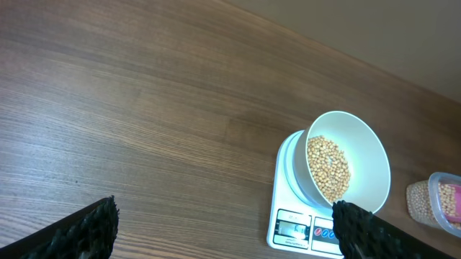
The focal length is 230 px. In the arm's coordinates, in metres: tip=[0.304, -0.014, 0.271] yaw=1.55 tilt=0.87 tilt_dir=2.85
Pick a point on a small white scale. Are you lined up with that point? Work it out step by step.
Small white scale: at (300, 233)
Where the gripper would land if it went straight down: (172, 217)
Gap right in the picture ~ 0.208 m
Gap up in the picture ~ -0.023 m
Picture right, in the arm's axes = (cos(yaw), sin(yaw)) = (cos(1.55), sin(1.55)) = (0.021, 1.000)
Picture up, in the arm's axes = (-sin(yaw), cos(yaw)) = (-1.000, 0.021)
Move = gap right * picture right + gap up * picture up = 0.208 * (0.021, 1.000) + (-0.023) * (-1.000, 0.021) = (0.027, 0.208) m
Goal = tip + move = (0.304, -0.014) + (0.027, 0.208) = (0.331, 0.194) m
Distance to move = sqrt(0.027**2 + 0.208**2) = 0.210 m
Lined up (within 0.02 m)? 0.210 >= 0.02, so no
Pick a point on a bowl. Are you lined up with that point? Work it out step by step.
Bowl: at (336, 125)
Where the gripper would land if it went straight down: (172, 217)
Gap right in the picture ~ 0.264 m
Gap up in the picture ~ 0.155 m
Picture right, in the arm's axes = (cos(yaw), sin(yaw)) = (cos(1.55), sin(1.55)) = (0.021, 1.000)
Picture up, in the arm's axes = (-sin(yaw), cos(yaw)) = (-1.000, 0.021)
Move = gap right * picture right + gap up * picture up = 0.264 * (0.021, 1.000) + 0.155 * (-1.000, 0.021) = (-0.149, 0.267) m
Goal = tip + move = (0.304, -0.014) + (-0.149, 0.267) = (0.155, 0.253) m
Distance to move = sqrt((-0.149)**2 + 0.267**2) = 0.306 m
Lined up (within 0.02 m)? 0.306 >= 0.02, so no
